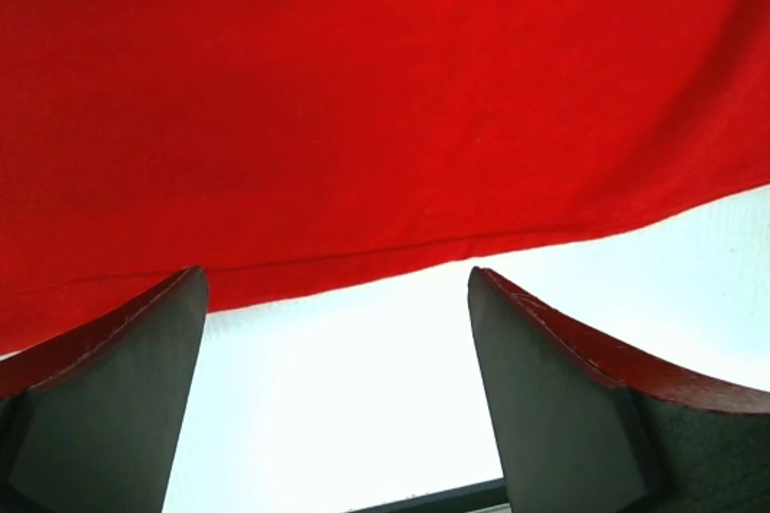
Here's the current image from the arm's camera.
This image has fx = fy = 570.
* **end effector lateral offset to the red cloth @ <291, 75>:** left: 15 mm
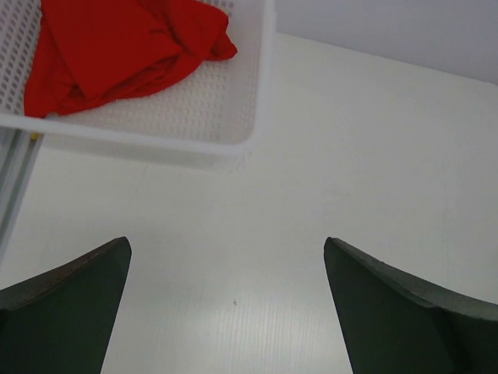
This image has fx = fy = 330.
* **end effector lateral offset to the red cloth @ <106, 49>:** left: 149 mm
